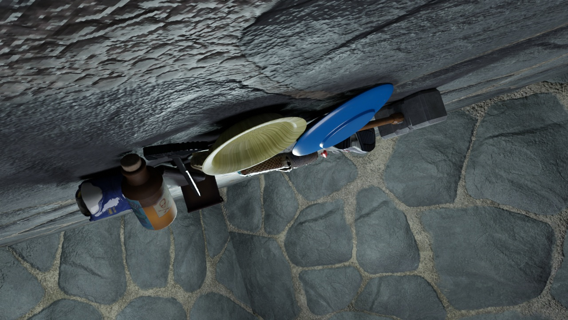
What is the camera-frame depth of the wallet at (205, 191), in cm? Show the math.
Opposite edges: (183, 197), (217, 187)
Actual span across the line of sight: about 8.6 cm
Span in pixels = sqrt((217 - 183)^2 + (197 - 187)^2) = 35 px
Focal length: about 410 px
Distance from the camera = focal length * actual span / span in pixels = 410 * 8.6 / 35 = 100.7 cm
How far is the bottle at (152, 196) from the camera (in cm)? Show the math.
Opposite edges: (128, 154), (162, 228)
Actual span across the line of sight: about 13.6 cm
Span in pixels = sqrt((162 - 128)^2 + (228 - 154)^2) = 81 px
Distance from the camera = focal length * actual span / span in pixels = 410 * 13.6 / 81 = 68.8 cm
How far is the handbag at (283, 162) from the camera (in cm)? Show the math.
Opposite edges: (240, 170), (314, 161)
Actual span across the line of sight: about 17.1 cm
Span in pixels = sqrt((314 - 240)^2 + (170 - 161)^2) = 75 px
Distance from the camera = focal length * actual span / span in pixels = 410 * 17.1 / 75 = 93.5 cm
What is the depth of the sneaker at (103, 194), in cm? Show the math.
Opposite edges: (77, 204), (122, 192)
Actual span across the line of sight: about 9.0 cm
Span in pixels = sqrt((122 - 77)^2 + (204 - 192)^2) = 47 px
Distance from the camera = focal length * actual span / span in pixels = 410 * 9.0 / 47 = 78.5 cm
